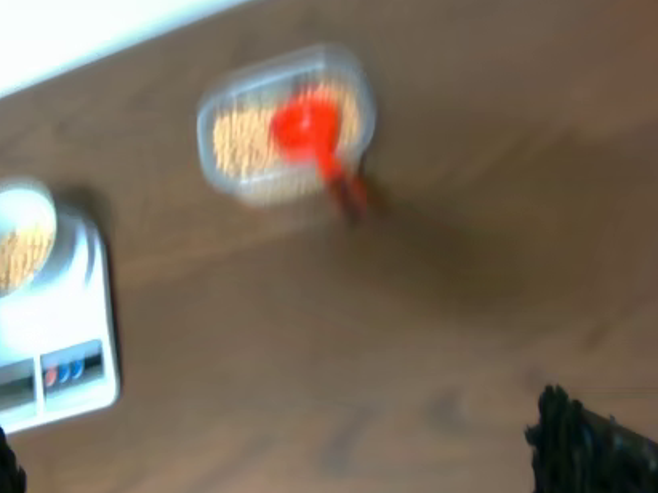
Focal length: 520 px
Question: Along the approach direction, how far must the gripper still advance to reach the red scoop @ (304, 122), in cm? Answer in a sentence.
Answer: The red scoop @ (304, 122) lies ahead of the gripper tips, along the gripper axis, by 42.7 cm.

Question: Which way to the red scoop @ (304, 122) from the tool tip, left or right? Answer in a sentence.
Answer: In this image, the red scoop @ (304, 122) sits on the gripper's right.

